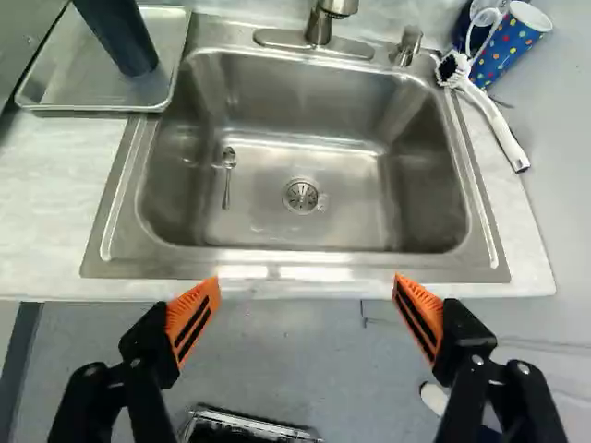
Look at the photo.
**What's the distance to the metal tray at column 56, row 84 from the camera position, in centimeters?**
36 centimeters

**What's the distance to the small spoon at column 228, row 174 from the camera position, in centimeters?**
57 centimeters

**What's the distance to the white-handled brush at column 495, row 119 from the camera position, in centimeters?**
45 centimeters

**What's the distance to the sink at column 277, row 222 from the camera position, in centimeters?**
56 centimeters

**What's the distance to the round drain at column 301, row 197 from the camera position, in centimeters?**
59 centimeters

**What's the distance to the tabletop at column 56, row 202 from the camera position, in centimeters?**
30 centimeters

